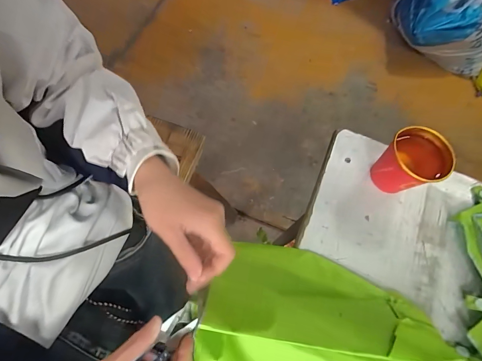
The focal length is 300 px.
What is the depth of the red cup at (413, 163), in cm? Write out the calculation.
Edges: (370, 167), (454, 167)
True size ≈ 11.3 cm
Apparent size = 454 - 370 = 84 px
Distance = focal length × true size / apparent size = 300 × 11.3 / 84 = 40.4 cm
